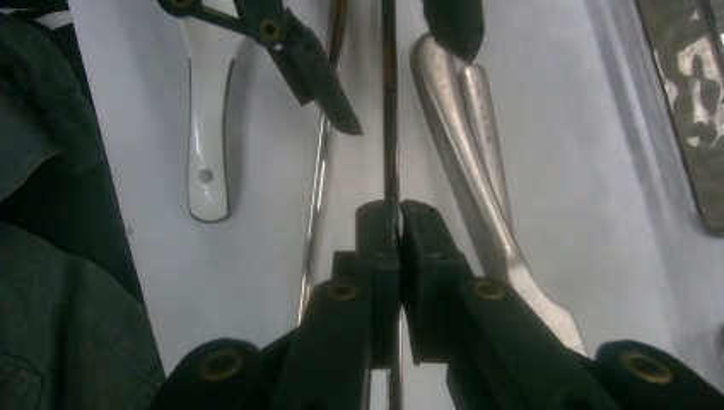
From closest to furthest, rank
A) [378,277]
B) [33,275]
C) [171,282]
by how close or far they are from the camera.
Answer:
[378,277] → [171,282] → [33,275]

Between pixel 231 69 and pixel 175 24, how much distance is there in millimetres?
39

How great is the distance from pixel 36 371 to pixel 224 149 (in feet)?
0.525

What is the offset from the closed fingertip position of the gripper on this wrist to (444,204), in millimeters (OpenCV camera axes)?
(30, -7, 61)

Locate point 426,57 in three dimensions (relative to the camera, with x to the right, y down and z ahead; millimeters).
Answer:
(30, -69, 172)

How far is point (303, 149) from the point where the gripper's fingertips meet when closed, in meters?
0.074

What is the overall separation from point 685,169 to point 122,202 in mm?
264

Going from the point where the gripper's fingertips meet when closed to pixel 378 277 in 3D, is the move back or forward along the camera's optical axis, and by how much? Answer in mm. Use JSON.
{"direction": "back", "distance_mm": 45}

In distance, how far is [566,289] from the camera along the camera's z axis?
6.95 inches

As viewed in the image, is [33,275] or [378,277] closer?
[378,277]

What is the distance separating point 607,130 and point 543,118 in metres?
0.033

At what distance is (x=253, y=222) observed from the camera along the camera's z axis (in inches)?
6.55

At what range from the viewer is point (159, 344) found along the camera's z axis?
161mm

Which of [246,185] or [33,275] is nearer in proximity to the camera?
[246,185]

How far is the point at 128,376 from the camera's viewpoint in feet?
0.644

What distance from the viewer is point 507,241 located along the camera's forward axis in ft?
0.539

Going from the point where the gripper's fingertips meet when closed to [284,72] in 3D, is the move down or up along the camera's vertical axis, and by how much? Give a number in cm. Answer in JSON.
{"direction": "up", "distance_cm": 4.8}

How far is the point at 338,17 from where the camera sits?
0.564 feet

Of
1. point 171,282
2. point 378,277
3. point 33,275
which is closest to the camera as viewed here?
point 378,277

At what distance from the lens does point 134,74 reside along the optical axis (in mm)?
165

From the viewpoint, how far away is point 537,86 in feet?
0.586

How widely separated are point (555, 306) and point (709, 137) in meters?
0.103

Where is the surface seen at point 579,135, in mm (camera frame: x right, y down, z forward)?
(106, -34, 179)

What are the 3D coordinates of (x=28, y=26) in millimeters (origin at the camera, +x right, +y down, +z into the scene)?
(-208, -112, 231)

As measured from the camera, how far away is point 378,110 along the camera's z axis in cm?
17.2

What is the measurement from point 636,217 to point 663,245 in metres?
0.019

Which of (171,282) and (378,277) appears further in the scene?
(171,282)
